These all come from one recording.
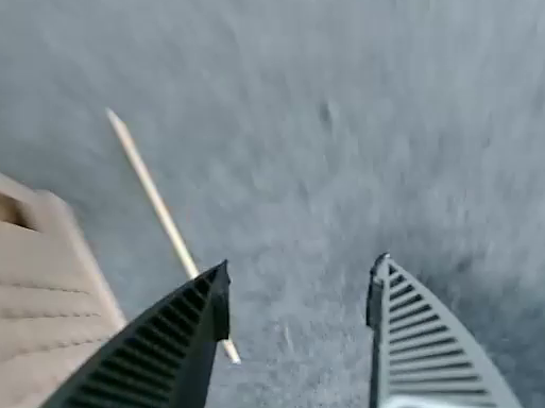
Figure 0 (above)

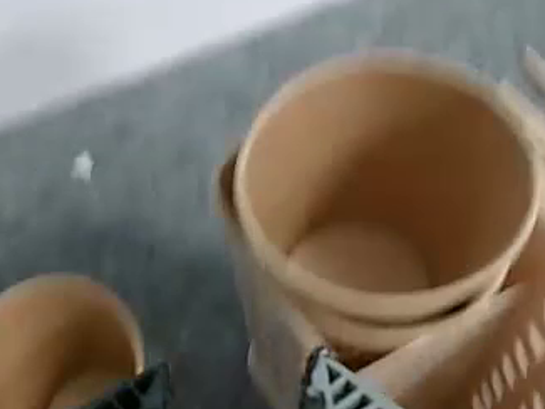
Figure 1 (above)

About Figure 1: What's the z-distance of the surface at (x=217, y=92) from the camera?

About 433 mm.

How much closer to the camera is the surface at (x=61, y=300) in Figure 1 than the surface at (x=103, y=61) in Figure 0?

48 mm.

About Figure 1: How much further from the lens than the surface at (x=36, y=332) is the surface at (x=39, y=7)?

About 70 mm.

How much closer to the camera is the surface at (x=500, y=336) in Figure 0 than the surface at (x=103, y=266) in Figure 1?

100 mm.

